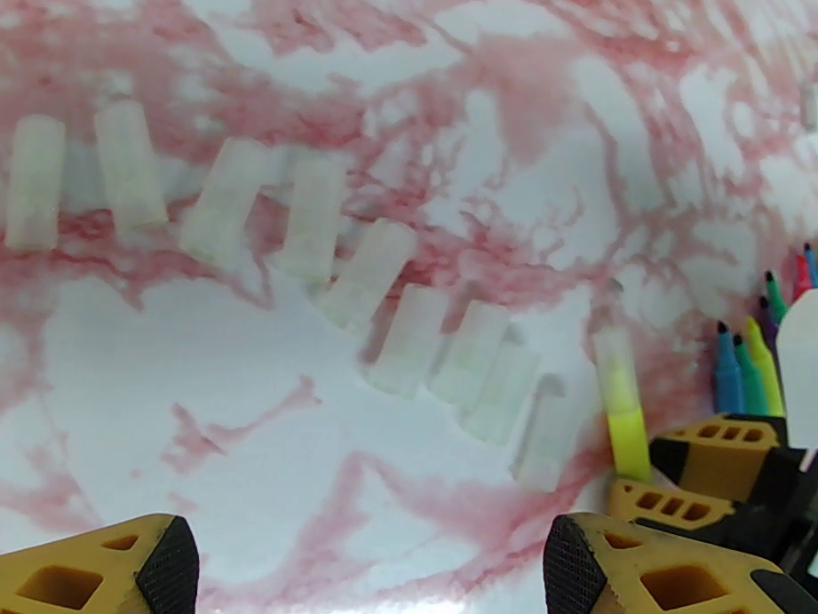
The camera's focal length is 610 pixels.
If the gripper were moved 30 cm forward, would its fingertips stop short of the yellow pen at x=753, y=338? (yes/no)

no

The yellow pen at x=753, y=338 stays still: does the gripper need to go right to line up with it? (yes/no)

yes

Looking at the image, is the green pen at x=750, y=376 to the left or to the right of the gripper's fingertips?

right

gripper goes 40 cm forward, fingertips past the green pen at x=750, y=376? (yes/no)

yes

